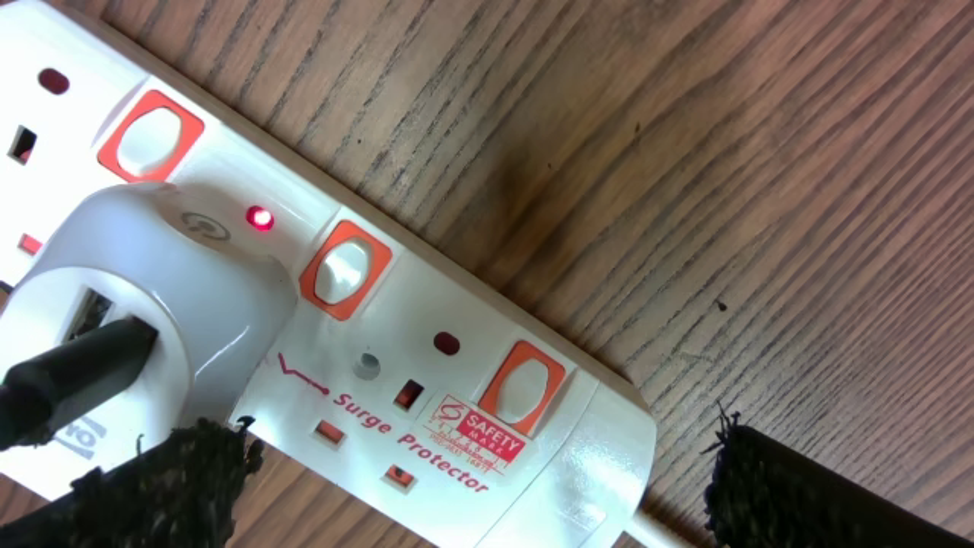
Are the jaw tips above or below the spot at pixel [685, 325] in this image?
below

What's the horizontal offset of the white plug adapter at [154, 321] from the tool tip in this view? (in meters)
left: 0.060 meters

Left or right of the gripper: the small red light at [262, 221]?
left

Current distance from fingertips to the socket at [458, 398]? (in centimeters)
about 3.3 centimeters

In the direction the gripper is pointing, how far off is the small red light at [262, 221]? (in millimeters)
about 41 millimeters

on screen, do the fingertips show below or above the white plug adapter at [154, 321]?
below

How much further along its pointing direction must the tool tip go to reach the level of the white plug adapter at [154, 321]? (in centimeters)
about 0.6 centimeters

